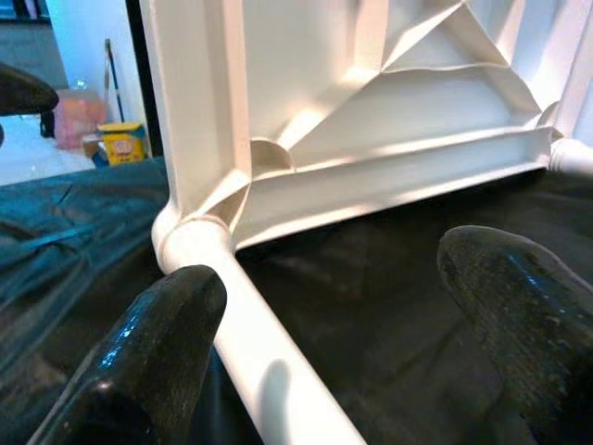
1. distance from camera to pixel (31, 345) (centimeters)? Just the number.
23.3
2. Range to pixel (296, 79) (centimeters)? Just the number.
26.1
3. So how far away from us is pixel (325, 336) in this picture (centimeters)? Just the number.
27.0
